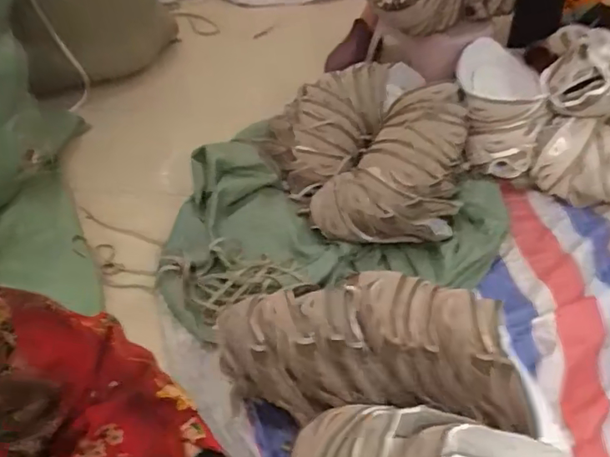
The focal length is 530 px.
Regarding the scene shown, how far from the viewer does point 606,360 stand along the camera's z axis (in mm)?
849

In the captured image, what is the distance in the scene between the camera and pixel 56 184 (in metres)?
1.077

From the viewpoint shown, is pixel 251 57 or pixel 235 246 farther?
pixel 251 57

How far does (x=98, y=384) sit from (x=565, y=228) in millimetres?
942

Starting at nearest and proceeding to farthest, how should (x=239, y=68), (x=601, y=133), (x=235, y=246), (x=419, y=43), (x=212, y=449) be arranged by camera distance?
1. (x=212, y=449)
2. (x=235, y=246)
3. (x=601, y=133)
4. (x=419, y=43)
5. (x=239, y=68)

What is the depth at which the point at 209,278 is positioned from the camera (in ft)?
2.936

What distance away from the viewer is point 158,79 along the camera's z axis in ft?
4.425

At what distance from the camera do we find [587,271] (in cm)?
95.9

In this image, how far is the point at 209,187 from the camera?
94.6 cm

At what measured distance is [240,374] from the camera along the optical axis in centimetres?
75.7

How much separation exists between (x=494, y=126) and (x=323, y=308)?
535 millimetres

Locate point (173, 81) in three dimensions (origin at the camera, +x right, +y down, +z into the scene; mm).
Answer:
(-336, -375, 1353)

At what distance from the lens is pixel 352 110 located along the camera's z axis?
106.4 centimetres

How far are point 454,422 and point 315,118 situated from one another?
622 mm

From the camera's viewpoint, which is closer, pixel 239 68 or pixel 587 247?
pixel 587 247

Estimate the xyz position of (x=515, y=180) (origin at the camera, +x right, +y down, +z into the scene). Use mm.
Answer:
(437, -100, 1105)

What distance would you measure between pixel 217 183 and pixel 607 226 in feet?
2.441

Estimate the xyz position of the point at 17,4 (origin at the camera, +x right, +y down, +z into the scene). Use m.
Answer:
(-0.567, -0.443, 1.050)

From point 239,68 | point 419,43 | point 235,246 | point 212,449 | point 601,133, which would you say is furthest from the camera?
point 239,68

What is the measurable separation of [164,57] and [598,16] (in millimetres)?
1113

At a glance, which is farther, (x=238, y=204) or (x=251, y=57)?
(x=251, y=57)

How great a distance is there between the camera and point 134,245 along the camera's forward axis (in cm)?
100.3

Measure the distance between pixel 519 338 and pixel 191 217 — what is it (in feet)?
2.024
